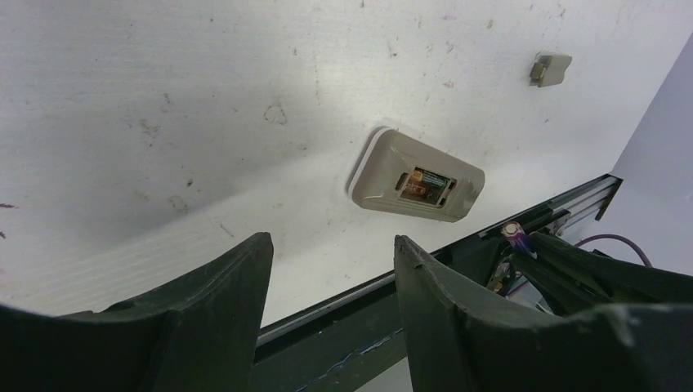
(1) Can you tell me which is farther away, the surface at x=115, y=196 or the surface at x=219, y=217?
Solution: surface at x=219, y=217
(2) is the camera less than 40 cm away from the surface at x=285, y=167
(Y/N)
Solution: Y
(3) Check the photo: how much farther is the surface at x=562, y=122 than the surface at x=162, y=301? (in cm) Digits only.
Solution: 29.2
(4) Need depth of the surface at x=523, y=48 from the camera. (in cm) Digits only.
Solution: 25.8
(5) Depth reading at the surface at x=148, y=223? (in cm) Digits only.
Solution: 15.2
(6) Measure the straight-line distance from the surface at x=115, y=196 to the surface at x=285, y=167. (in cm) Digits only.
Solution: 7.6
